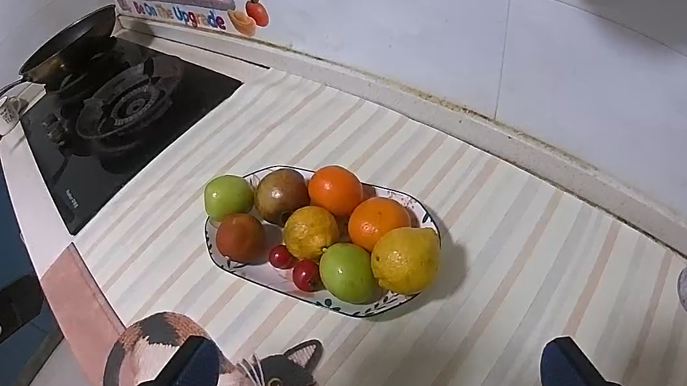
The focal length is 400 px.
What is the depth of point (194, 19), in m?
0.748
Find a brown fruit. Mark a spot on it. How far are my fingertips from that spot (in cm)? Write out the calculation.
Where the fingertips would meet: pixel (381, 337), depth ≈ 12.9 cm
Brown fruit: pixel (238, 235), depth ≈ 40.6 cm
Ahead = object depth - fingertip depth = 40.6 - 12.9 = 27.7 cm
Right of the fingertips ≈ -14.8 cm
Down from the fingertips ≈ -2.8 cm
Straight-line distance = sqrt(ahead^2 + right^2 + down^2) = sqrt(27.7^2 + (-14.8)^2 + (-2.8)^2) = 31.5 cm
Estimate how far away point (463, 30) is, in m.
0.414
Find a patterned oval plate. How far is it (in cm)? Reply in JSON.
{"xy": [260, 273], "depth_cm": 42.4}
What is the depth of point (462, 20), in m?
0.405
